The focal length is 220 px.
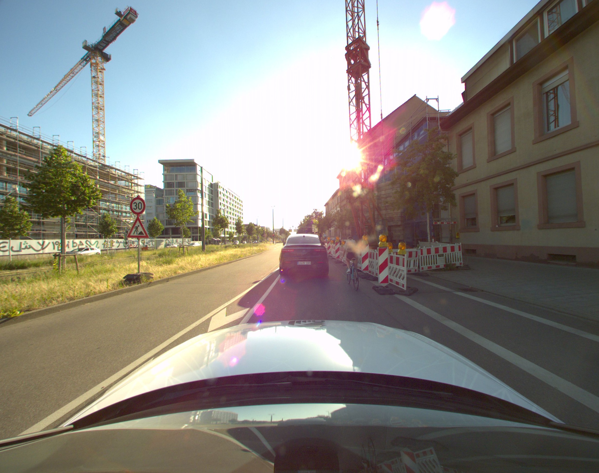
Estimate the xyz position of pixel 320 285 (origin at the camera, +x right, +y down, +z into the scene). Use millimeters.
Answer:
(558, 1628, 7392)

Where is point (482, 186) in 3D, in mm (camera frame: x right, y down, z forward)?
(9647, -2587, 12080)

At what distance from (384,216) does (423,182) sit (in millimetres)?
5230

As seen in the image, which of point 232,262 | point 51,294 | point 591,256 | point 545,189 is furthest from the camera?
point 232,262

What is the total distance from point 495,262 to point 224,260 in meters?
14.5

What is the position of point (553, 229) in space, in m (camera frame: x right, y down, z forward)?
(9.85, -0.23, 8.83)

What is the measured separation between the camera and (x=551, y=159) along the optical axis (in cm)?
880

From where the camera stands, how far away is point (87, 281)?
26.7 feet

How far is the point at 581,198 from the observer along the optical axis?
7924mm

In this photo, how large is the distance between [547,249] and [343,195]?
38.3 meters

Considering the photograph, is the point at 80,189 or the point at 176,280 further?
the point at 80,189

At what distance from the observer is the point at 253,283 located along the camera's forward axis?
771 centimetres

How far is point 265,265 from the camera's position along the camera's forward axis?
12991 millimetres

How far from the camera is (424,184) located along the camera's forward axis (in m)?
9.81

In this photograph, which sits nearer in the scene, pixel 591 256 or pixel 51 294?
pixel 51 294

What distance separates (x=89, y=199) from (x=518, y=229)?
63.7 ft

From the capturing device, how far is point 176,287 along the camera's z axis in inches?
287

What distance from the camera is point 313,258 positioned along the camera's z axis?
27.5ft

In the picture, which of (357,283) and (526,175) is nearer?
(357,283)

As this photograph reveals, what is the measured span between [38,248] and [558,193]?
55653 mm

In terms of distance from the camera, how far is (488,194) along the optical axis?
11760 millimetres

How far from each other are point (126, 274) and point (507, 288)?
13.0 metres

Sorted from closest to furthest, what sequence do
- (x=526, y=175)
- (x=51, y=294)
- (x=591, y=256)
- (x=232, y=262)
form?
(x=51, y=294), (x=591, y=256), (x=526, y=175), (x=232, y=262)
